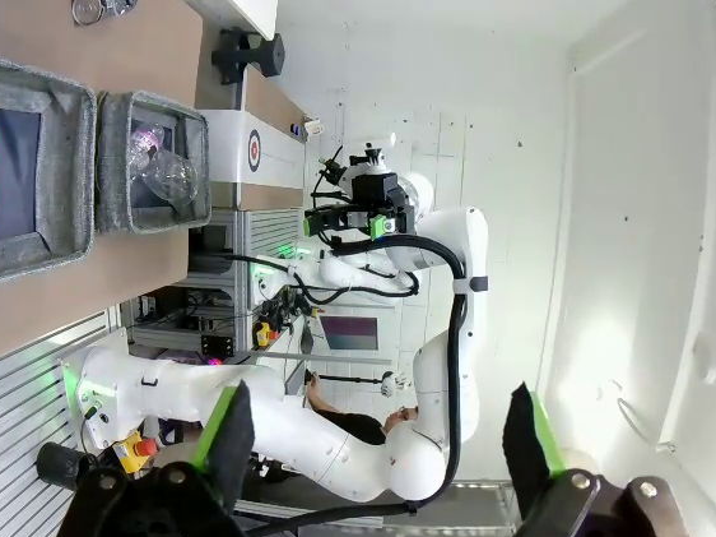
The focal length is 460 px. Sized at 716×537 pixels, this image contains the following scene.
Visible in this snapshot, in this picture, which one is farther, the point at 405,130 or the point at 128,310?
the point at 405,130

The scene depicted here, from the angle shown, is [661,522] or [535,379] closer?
[661,522]

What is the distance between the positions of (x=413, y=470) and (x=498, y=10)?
2995 mm

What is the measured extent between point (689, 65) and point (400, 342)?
2.74 meters

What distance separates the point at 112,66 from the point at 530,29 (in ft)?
10.22

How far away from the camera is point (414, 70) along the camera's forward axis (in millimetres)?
3269

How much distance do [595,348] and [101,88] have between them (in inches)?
111.14

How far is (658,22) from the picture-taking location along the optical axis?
1824 mm

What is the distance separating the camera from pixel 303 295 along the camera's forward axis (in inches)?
97.42

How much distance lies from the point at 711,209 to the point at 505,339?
2.09 metres

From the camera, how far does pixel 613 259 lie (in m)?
2.46

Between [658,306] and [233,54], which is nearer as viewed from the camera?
[658,306]

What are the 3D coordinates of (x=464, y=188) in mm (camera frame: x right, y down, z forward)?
(785, -595, 3336)

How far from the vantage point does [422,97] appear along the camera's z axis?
3290 mm

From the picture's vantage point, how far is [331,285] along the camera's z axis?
195.6 centimetres

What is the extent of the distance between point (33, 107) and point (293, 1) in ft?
9.87

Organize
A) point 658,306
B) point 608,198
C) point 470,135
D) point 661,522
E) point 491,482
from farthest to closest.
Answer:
point 491,482 > point 470,135 > point 608,198 > point 658,306 > point 661,522

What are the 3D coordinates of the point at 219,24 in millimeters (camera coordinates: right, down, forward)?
(-992, -1761, 2928)

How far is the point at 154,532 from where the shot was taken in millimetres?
91

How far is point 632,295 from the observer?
2.19 m

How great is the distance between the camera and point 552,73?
10.286 ft

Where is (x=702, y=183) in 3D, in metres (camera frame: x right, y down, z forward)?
(1.487, -0.381, 1.589)

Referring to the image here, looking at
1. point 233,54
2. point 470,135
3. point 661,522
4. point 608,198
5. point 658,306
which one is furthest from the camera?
point 470,135
